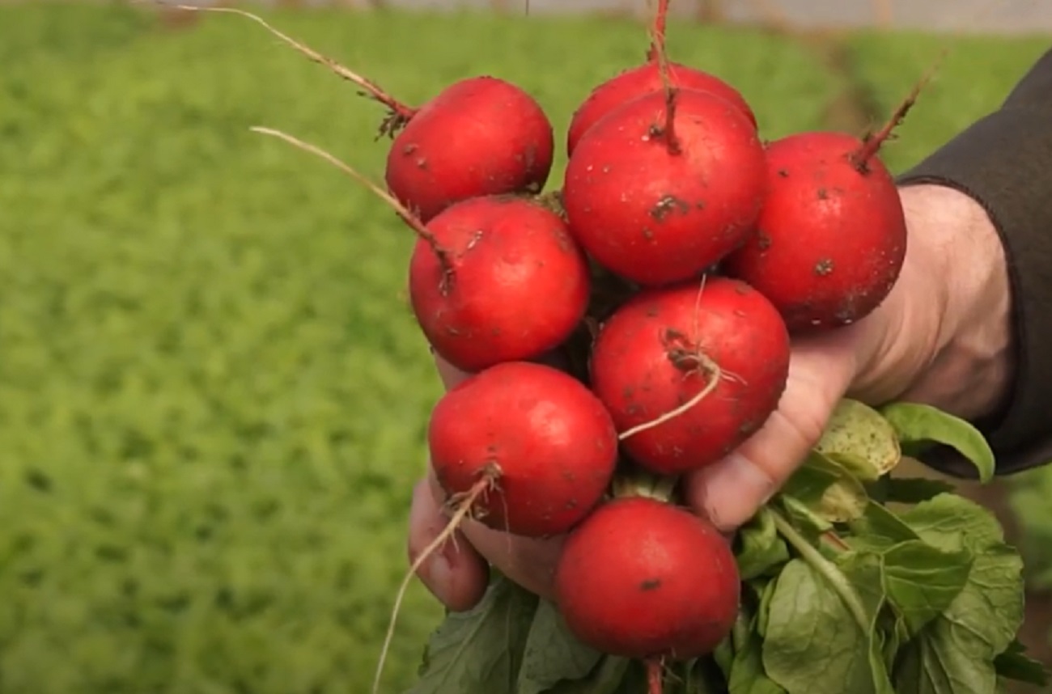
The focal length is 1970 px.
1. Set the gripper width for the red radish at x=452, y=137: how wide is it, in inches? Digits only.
1.6
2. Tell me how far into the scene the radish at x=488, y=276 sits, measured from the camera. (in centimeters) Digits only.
48.4
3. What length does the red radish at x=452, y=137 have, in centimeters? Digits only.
10.6
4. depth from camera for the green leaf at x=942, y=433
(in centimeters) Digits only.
58.2
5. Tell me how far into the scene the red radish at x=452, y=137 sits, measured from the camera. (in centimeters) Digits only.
51.4
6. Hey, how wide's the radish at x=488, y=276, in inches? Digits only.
1.8
